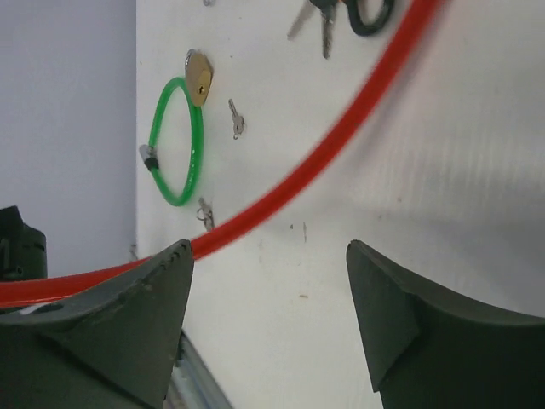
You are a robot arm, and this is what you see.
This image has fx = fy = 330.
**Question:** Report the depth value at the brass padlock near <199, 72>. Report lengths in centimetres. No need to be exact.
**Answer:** 37 cm.

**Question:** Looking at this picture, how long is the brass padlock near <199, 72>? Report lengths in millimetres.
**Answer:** 60 mm.

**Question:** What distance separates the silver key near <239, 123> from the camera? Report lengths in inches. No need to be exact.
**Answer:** 13 in.

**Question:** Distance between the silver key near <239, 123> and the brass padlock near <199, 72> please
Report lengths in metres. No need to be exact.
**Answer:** 0.10 m.

